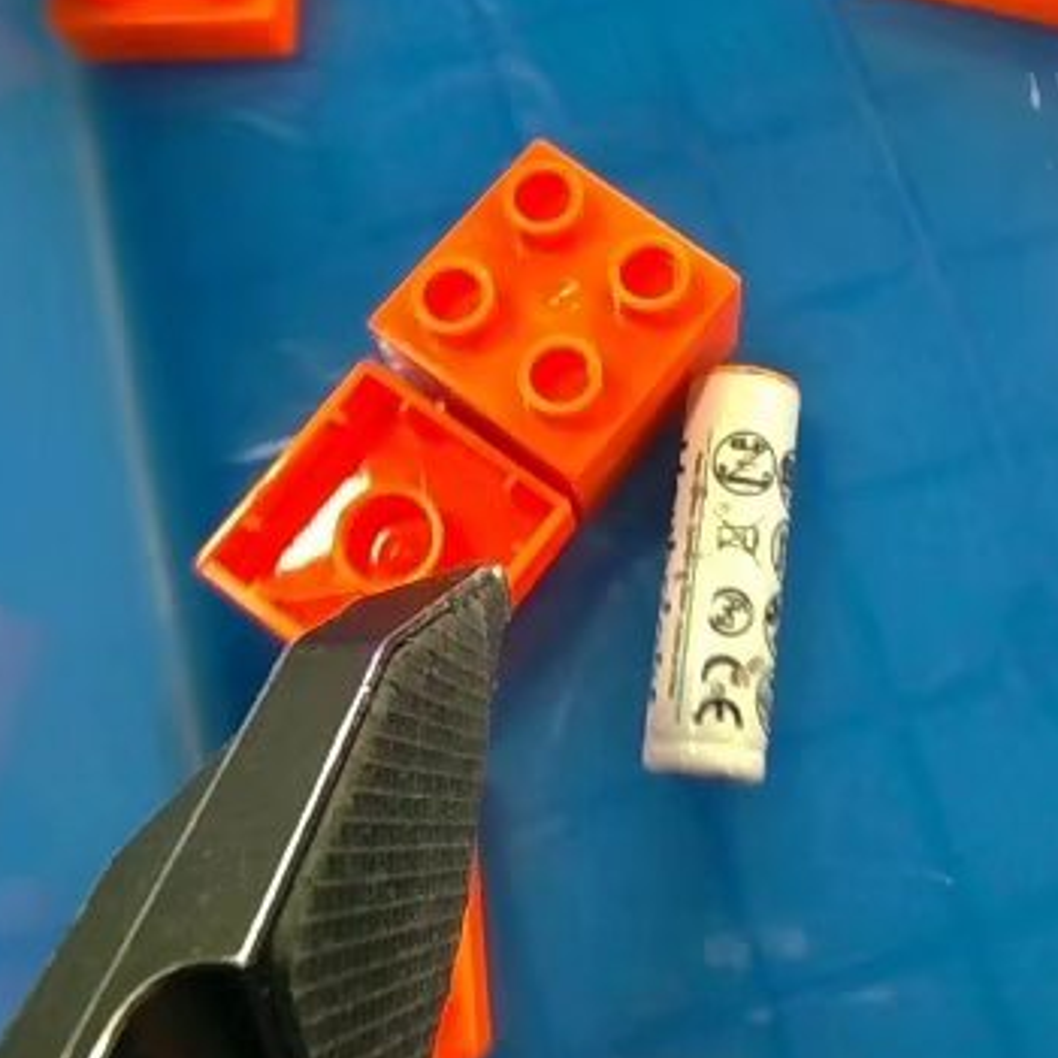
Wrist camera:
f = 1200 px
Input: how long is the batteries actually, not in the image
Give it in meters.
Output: Roughly 0.05 m.
